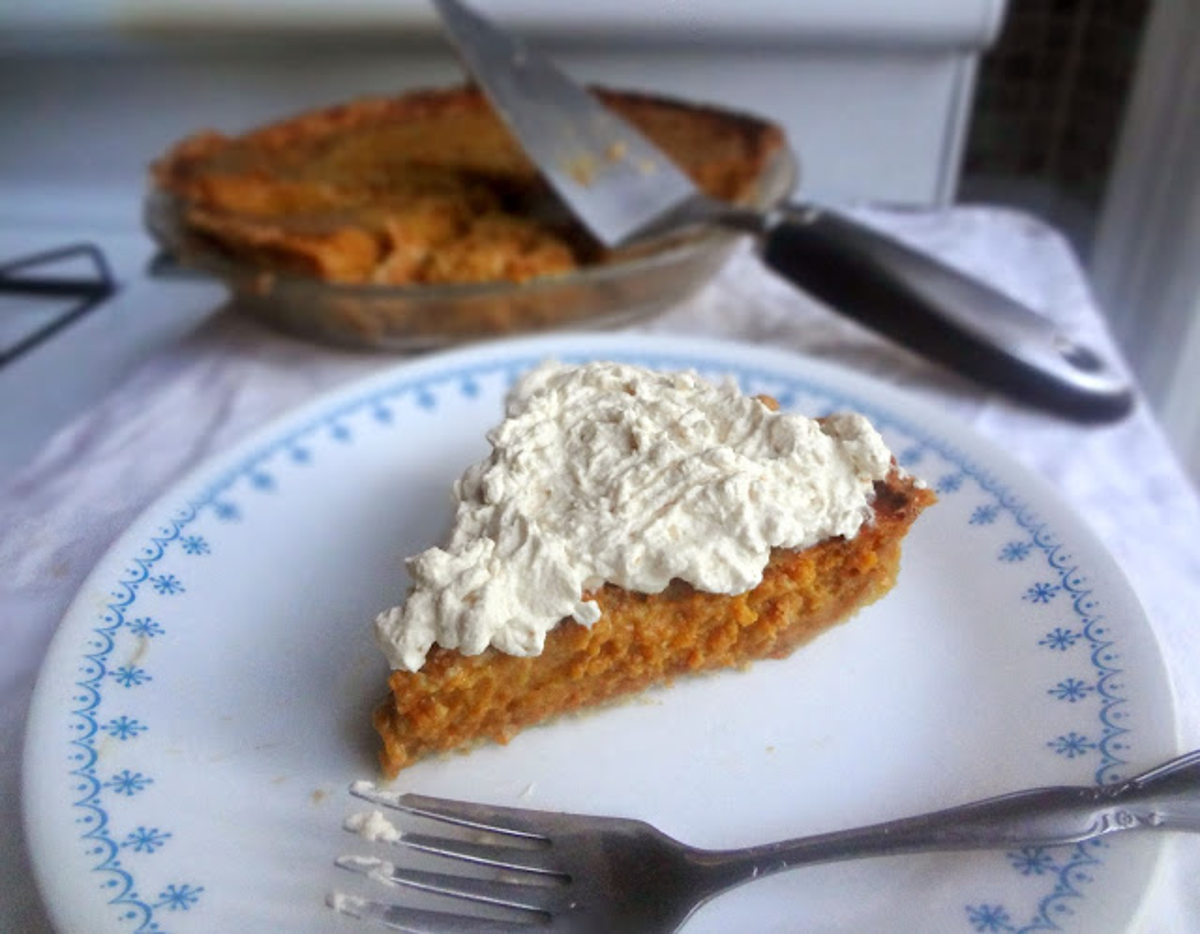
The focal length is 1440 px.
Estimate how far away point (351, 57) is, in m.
0.569
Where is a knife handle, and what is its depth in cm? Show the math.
Pixel: (940, 314)
Edges: (764, 224), (1131, 407)
Apparent size = sqrt((1131 - 764)^2 + (407 - 224)^2) = 410 px
Actual size: about 12.0 cm
Depth = focal length * actual size / apparent size = 1440 * 12.0 / 410 = 42.1 cm
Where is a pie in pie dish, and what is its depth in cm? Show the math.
Pixel: (422, 190)
Edges: (164, 190), (782, 145)
Apparent size = sqrt((782 - 164)^2 + (190 - 145)^2) = 620 px
Actual size: about 20.5 cm
Depth = focal length * actual size / apparent size = 1440 * 20.5 / 620 = 47.6 cm
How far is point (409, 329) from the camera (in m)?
0.439
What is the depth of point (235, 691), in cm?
32.9
